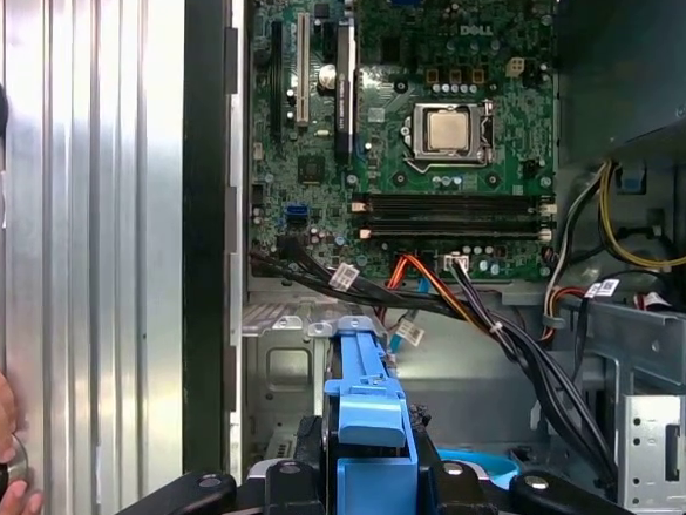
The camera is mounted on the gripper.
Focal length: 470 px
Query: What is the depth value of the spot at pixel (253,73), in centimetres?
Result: 37 centimetres, roughly.
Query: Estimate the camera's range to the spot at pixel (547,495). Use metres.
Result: Roughly 0.10 metres.
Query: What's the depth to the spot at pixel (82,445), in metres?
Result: That's 0.38 metres.
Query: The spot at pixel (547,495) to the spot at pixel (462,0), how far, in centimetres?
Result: Straight line: 38 centimetres.
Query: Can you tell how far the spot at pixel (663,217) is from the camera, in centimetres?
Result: 39 centimetres or so.
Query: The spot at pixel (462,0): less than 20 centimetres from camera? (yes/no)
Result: no
